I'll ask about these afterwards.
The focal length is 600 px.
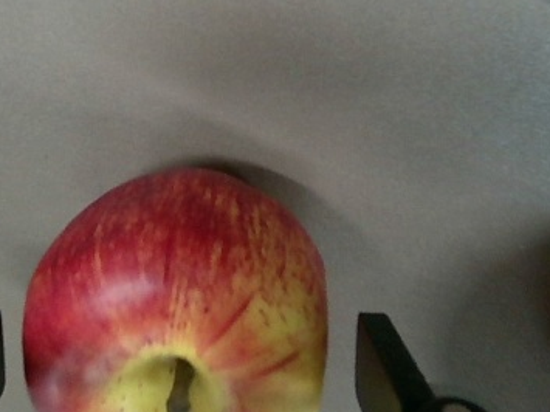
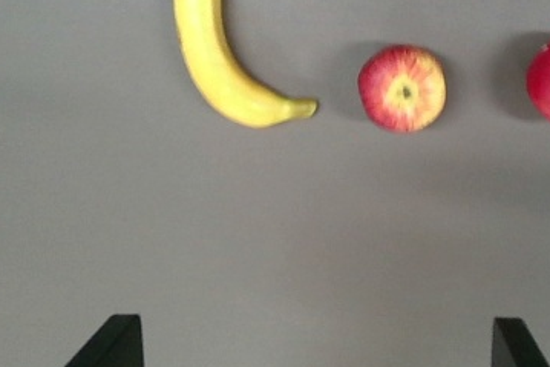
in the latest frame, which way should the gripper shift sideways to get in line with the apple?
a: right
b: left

a

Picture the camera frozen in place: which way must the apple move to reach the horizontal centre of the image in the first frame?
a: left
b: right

b

